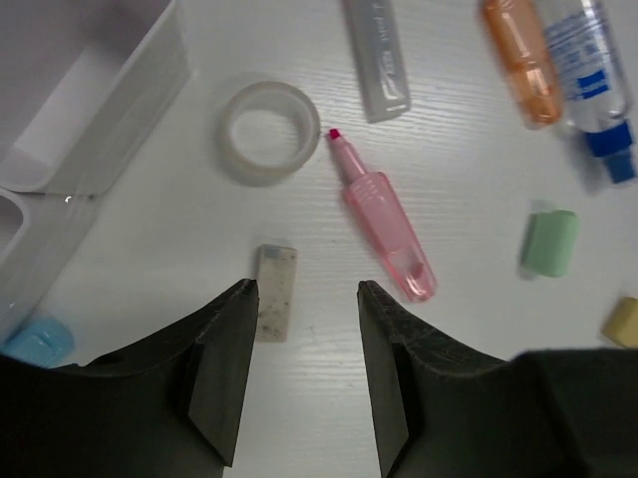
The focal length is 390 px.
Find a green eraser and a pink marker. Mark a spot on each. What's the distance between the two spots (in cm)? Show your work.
Green eraser: at (554, 229), depth ≈ 24.4 cm
Pink marker: at (369, 193), depth ≈ 22.1 cm
Difference in the image plane ≈ 12.2 cm
Depth difference = 24.4 − 22.1 = 2.3 cm
Straight-line distance = √(difference in the image plane² + depth difference²) = √(12.2² + 2.3²) = 12.4 cm
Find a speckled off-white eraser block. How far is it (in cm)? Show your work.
Location: (277, 261)
Opposite edges: (271, 341), (278, 246)
Apparent size = √((278 − 271)² + (341 − 246)²) = 95 px
Physical size ≈ 5.5 cm
Distance from the camera = focal length × physical size ÷ apparent size = 390 × 5.5 ÷ 95 = 22.6 cm
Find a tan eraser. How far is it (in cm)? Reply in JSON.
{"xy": [621, 328], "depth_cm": 26.9}
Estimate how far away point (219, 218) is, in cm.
21.7
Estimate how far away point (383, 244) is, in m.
0.227
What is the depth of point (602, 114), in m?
0.234
